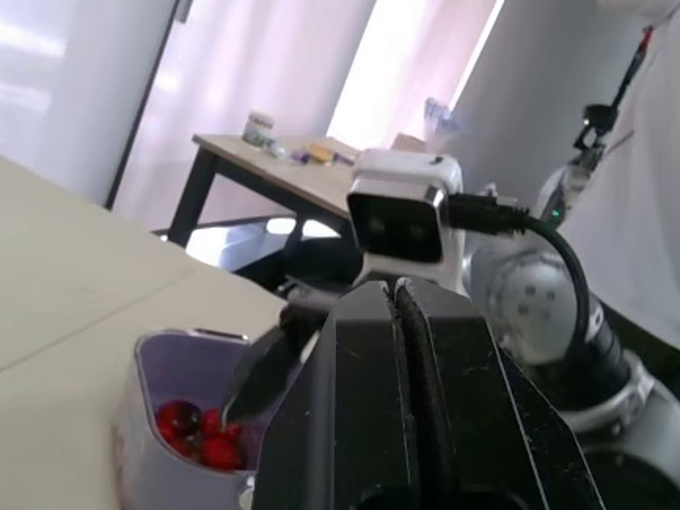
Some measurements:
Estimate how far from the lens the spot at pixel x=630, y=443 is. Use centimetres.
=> 31.7
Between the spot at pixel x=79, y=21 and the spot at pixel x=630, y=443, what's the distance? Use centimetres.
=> 113.2
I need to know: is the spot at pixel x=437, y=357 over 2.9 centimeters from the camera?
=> Yes
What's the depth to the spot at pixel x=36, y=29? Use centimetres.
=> 102.1
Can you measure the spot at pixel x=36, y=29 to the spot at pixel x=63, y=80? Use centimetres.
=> 12.4
